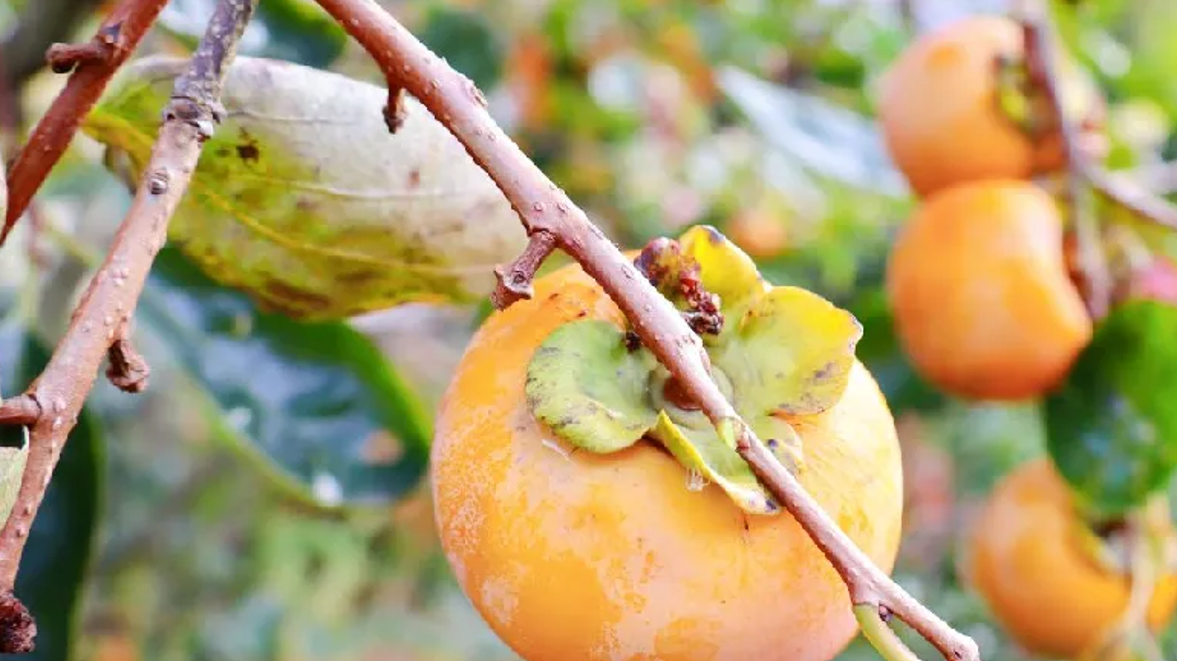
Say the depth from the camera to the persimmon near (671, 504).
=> about 24.2 cm
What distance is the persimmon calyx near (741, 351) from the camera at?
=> about 26.2 cm
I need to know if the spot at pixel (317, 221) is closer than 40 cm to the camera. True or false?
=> true
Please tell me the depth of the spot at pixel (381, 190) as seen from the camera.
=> about 27.8 cm
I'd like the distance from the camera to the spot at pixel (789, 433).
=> about 25.1 cm
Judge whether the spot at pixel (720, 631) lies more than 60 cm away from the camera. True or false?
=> false
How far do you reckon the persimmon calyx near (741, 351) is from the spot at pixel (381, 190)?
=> about 6.8 cm
